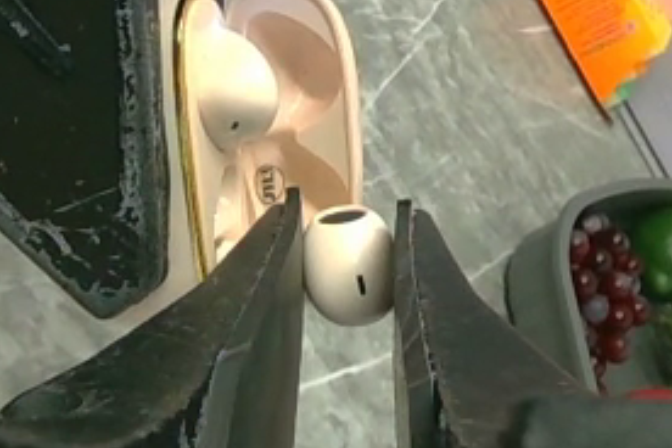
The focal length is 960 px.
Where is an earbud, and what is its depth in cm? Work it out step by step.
Position in the image: (349, 273)
Endpoints: (348, 208), (348, 325)
Span in pixels = 325 - 208 = 117 px
Actual span ~ 1.8 cm
Depth = focal length * actual span / span in pixels = 960 * 1.8 / 117 = 14.8 cm
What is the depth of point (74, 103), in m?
0.129
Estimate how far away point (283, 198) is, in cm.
16.0
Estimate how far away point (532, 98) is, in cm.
72.1
